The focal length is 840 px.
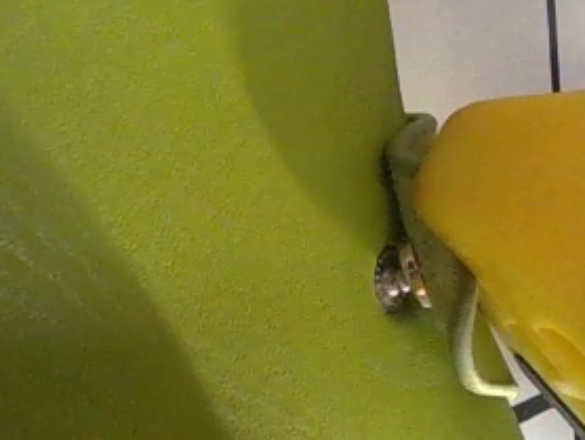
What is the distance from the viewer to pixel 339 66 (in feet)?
0.310

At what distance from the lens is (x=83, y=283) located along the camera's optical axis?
0.073m

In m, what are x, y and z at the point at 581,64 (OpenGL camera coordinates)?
(0.066, 0.035, -0.187)

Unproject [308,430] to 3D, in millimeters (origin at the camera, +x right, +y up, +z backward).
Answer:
(2, -23, -90)

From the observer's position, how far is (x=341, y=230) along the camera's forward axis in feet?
0.310

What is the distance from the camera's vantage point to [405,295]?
0.102 m

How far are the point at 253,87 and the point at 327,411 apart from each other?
0.036 metres

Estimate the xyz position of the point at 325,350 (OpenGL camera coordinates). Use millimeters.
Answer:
(4, -15, -92)

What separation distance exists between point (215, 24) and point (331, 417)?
0.145ft

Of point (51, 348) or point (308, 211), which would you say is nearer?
point (51, 348)

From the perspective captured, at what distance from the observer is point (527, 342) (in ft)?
0.328

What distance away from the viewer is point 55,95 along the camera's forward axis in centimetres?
7.0

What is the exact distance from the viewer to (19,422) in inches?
2.70

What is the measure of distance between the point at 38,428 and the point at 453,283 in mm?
54

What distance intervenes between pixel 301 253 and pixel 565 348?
3.1 centimetres

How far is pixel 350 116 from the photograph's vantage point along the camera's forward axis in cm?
9.6

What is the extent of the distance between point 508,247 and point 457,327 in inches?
0.72

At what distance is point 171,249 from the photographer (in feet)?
0.259

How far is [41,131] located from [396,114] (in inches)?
1.86

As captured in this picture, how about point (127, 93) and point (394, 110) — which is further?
point (394, 110)
